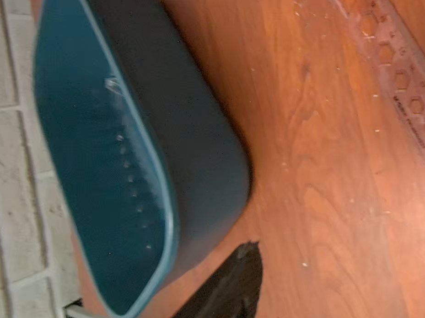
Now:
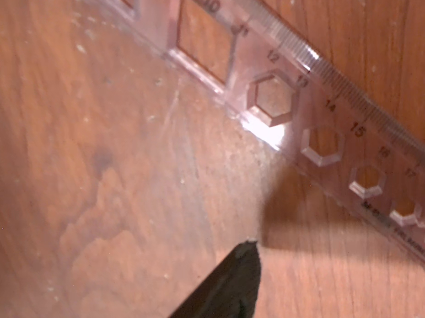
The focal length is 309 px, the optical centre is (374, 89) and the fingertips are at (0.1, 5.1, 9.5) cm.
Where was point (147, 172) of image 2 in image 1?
[323, 69]
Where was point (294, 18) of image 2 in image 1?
out of view
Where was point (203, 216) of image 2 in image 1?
[349, 88]
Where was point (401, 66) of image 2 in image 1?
out of view
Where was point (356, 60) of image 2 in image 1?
out of view
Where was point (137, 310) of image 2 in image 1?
[322, 169]
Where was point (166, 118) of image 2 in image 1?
[329, 34]
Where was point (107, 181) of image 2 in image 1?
[307, 82]
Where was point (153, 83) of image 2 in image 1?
[323, 18]
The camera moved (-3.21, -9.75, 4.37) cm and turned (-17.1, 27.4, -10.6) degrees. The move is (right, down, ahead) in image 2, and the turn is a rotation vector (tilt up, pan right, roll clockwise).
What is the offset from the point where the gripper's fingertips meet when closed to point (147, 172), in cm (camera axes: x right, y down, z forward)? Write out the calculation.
In image 1: (323, 69)
Lens distortion: small
Corrected for the turn = (323, 69) rotated by (17.1, -27.4, 10.6) degrees = (147, -76)
Parallax in y = -76 − 172 = -248 px
Pixels from centre = -76 − 89 = -165 px
Depth = (focal length × move down − pixels from centre × move ahead) / parallax = (309 × (-9.75) − (-165) × 4.37) / (-248) = (-3012.75 − (-721.05)) / (-248) = -2291.7 / (-248) = 9.2 cm
Right of the camera ≈ -6.8 cm
Down from the camera ≈ 2.3 cm
Offset = (right, down, depth) − fingertips = (-6.8, 2.3, 9.2) − (0.1, 5.1, 9.5) = (-6.9, -2.8, -0.3) cm
Is that point where the fingertips would close? no
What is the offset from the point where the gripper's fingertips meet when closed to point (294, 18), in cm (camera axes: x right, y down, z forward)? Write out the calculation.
In image 1: out of view, so can't triangulate
Depth by eye ≈ 7.8 cm
Right of the camera = (x − centre x) × depth / focal length = (294 − 374) × 7.8 / 309 = -2.0 cm
Down from the camera = (y − centre y) × depth / focal length = (18 − 89) × 7.8 / 309 = -1.8 cm
Offset = (right, down, depth) − fingertips = (-2.0, -1.8, 7.8) − (0.1, 5.1, 9.5) = (-2.1, -6.9, -1.7) cm
Is that point where the fingertips would close? no
